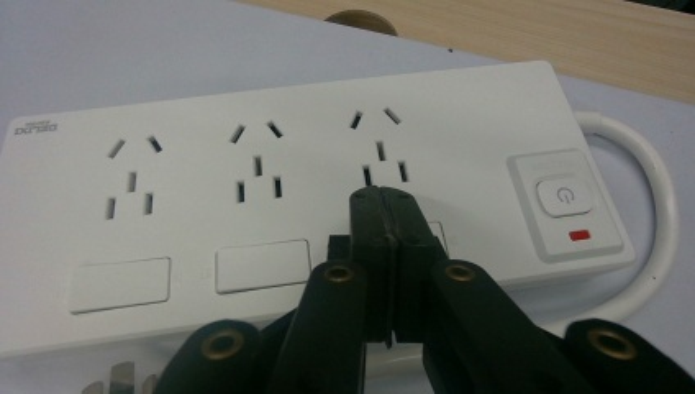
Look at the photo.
From the image, the width of the power button seen at (x=566, y=199) is estimated at 2 cm.
The power button seen at (x=566, y=199) has a depth from the camera of 12 cm.
From where the picture was taken, the white power strip seen at (x=174, y=199) is about 12 cm away.
